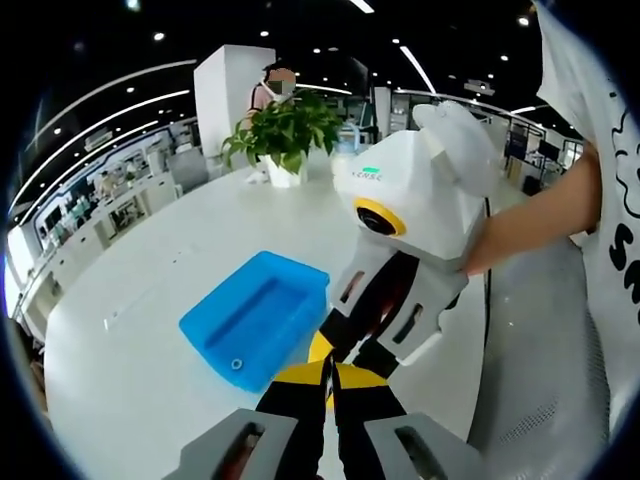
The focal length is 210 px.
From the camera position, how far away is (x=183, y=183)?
184.7 centimetres

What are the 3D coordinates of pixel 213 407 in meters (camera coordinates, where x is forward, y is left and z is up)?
(0.170, 0.135, -0.173)

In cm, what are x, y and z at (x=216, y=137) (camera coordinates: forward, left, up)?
(236.4, 165.0, 174.8)

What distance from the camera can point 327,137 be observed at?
591mm

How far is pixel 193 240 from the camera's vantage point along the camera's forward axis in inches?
18.26

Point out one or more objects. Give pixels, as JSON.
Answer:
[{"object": "potted plant", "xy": [285, 135]}]

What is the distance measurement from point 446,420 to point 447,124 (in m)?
0.253

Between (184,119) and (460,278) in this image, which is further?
(184,119)

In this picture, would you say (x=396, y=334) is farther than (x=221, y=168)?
No

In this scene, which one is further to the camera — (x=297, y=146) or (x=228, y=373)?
(x=297, y=146)

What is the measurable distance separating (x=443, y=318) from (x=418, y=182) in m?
0.240

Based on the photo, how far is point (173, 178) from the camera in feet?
5.700

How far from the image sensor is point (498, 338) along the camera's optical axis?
21.0 centimetres

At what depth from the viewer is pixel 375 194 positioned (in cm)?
8.6

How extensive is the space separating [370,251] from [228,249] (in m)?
0.367

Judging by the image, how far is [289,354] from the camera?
9.07 inches

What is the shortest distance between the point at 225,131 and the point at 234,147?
2.479 meters

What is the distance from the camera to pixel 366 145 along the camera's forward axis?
4.563 ft
